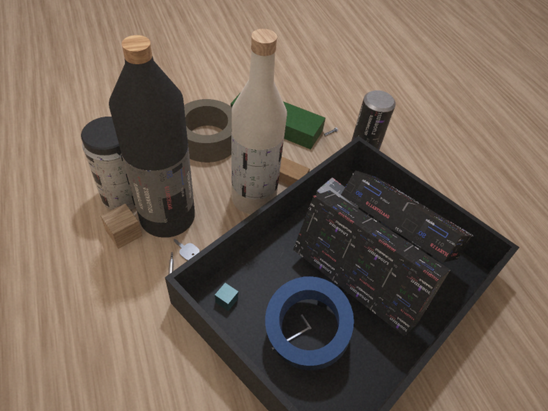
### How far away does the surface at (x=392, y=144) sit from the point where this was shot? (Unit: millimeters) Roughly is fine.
879 millimeters.

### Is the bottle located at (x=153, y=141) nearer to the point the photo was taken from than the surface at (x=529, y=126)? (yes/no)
Yes.

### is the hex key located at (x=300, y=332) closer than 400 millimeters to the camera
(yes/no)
No.

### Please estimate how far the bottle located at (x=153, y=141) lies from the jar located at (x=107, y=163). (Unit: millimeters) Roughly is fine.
128 millimeters.

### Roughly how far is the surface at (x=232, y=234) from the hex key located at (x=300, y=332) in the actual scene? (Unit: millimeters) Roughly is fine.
164 millimeters.

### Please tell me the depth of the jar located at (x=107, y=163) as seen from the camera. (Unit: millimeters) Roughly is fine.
643 millimeters.

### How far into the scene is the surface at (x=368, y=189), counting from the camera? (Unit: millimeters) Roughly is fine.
645 millimeters.

